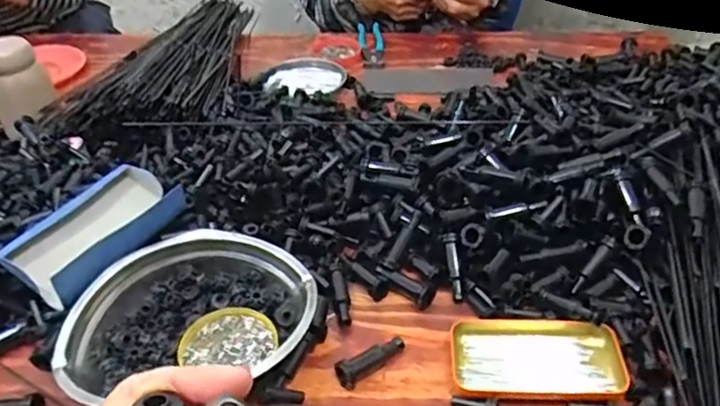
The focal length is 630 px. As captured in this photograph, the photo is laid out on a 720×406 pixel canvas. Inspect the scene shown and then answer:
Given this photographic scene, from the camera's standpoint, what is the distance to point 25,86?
88.7cm

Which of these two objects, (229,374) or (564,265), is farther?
(564,265)

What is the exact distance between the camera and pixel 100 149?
2.741ft

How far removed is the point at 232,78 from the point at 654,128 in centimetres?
59.6

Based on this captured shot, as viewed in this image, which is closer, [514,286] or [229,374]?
[229,374]

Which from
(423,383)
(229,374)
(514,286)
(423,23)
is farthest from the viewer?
(423,23)

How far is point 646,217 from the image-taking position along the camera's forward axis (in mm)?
622

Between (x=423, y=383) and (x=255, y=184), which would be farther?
(x=255, y=184)

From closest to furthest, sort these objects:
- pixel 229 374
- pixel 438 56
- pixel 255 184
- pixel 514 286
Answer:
1. pixel 229 374
2. pixel 514 286
3. pixel 255 184
4. pixel 438 56

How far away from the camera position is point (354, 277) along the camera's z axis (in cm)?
65.5

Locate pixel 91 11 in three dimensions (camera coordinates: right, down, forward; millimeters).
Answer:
(-690, -493, 1609)

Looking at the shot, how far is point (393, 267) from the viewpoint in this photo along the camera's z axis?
650 mm

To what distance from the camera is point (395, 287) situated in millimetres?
636

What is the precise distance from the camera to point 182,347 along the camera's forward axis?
0.553 m

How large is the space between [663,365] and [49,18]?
1476 millimetres

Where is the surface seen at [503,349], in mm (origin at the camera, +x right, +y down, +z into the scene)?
(132, 135, 579)

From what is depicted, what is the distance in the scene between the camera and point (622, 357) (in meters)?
0.542

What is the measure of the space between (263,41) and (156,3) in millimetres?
1223

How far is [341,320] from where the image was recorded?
0.605m

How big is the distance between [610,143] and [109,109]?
25.00 inches

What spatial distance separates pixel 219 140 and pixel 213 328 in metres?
0.267

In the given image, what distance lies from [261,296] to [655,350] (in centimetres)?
35.7

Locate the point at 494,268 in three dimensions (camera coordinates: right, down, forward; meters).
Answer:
(0.133, 0.065, 0.618)
